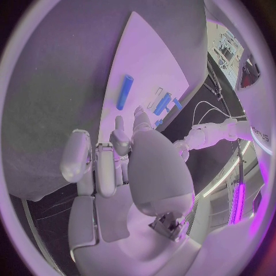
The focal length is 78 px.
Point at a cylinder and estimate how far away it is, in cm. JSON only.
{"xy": [124, 92], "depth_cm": 11.1}
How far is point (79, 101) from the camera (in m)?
0.090
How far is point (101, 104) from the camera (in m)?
0.122
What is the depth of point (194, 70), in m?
0.209
